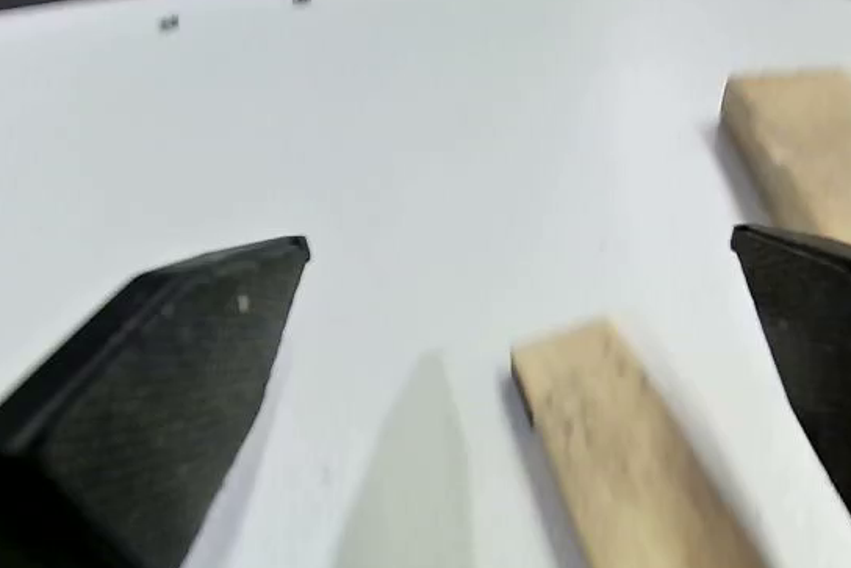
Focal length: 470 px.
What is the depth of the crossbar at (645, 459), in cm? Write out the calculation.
Actual size ~ 3.0 cm
Opposite edges: (562, 494), (691, 441)
Size in pixels = sqrt((691 - 562)**2 + (494 - 441)**2) = 139 px
Distance = focal length * actual size / size in pixels = 470 * 3.0 / 139 = 10.1 cm
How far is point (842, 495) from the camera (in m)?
0.067
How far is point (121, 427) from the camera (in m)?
0.051
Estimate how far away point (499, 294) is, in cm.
15.3
